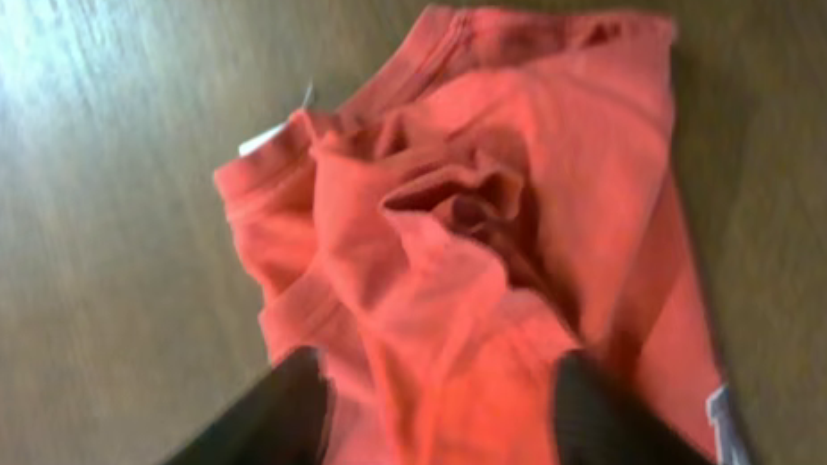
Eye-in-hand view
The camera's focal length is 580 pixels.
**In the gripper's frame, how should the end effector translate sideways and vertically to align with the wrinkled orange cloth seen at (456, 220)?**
Right: 0.6 cm / down: 3.0 cm.

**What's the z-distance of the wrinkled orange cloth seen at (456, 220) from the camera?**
20.1 cm.

